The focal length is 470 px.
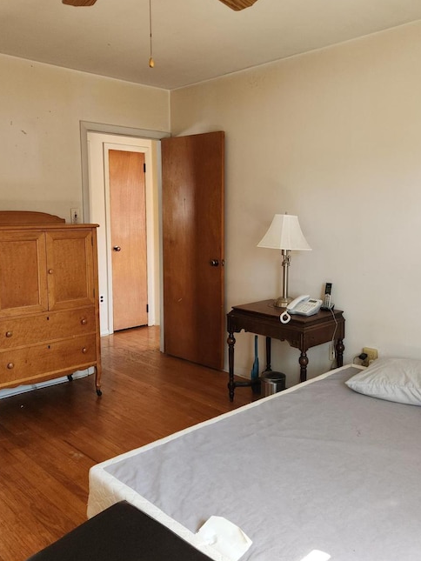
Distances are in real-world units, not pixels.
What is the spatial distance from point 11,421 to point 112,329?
232 centimetres

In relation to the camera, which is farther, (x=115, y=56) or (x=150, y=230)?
(x=150, y=230)

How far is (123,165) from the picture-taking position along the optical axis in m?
5.45

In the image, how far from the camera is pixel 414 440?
2.03 m

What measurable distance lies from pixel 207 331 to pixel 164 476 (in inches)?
98.0

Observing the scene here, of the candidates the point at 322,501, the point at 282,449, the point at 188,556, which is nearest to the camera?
the point at 188,556

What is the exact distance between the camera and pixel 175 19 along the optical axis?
2.63 metres

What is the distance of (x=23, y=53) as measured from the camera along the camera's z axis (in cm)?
337

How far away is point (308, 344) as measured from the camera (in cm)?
296

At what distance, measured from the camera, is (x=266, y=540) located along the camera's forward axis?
1.43 m

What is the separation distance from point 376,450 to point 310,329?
42.9 inches

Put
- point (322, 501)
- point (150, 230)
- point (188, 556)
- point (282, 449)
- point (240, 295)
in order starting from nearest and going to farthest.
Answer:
point (188, 556) → point (322, 501) → point (282, 449) → point (240, 295) → point (150, 230)

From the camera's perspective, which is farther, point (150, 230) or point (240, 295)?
point (150, 230)

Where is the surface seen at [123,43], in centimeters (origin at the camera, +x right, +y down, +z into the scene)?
(-58, -158, 308)

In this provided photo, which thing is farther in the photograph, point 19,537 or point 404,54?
point 404,54

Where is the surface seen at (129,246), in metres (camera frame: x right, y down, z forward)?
(-0.97, -0.41, 5.65)

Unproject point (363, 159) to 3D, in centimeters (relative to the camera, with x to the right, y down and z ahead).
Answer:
(100, -79, 300)

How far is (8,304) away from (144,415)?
120 cm

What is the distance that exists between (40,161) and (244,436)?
2.71 metres

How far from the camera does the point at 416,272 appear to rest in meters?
2.79

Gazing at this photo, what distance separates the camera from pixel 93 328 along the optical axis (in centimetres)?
367

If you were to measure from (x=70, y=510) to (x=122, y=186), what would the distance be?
384cm

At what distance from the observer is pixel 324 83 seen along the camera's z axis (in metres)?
3.15
